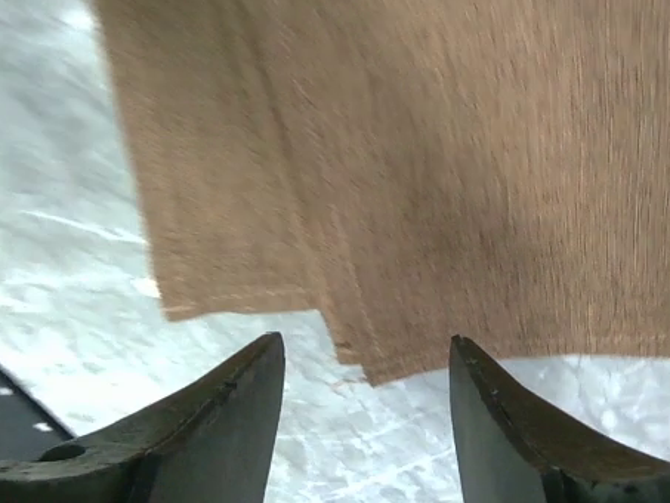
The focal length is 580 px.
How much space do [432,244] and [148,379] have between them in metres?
0.118

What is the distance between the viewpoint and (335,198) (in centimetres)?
17.1

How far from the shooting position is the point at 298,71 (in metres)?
0.154

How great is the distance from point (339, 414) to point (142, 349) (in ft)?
0.246

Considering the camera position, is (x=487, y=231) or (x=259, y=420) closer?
(x=259, y=420)

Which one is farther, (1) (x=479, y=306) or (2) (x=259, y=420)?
(1) (x=479, y=306)

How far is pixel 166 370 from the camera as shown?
0.215 metres

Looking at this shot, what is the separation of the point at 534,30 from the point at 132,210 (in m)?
0.126

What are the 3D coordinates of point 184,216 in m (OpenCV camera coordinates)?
(-0.045, -0.010, 0.180)

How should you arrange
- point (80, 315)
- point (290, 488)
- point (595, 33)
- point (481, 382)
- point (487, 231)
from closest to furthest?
point (481, 382), point (595, 33), point (487, 231), point (80, 315), point (290, 488)

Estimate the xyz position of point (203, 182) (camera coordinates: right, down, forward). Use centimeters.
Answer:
(-3.8, -2.0, 17.4)

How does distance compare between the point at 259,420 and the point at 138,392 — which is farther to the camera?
the point at 138,392

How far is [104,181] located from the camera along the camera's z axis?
0.180 metres

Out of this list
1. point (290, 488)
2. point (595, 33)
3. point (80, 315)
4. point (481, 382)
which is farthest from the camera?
point (290, 488)

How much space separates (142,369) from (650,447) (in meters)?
0.195

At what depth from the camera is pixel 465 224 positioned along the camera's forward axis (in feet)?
0.556

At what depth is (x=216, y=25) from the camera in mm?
152

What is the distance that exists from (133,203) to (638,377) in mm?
180

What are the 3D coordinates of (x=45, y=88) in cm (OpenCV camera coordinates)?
(-7.9, -4.5, 16.8)

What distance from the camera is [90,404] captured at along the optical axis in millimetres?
226

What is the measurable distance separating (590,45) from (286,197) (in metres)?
0.091

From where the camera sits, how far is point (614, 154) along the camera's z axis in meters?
0.156

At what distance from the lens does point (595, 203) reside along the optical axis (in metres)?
0.163
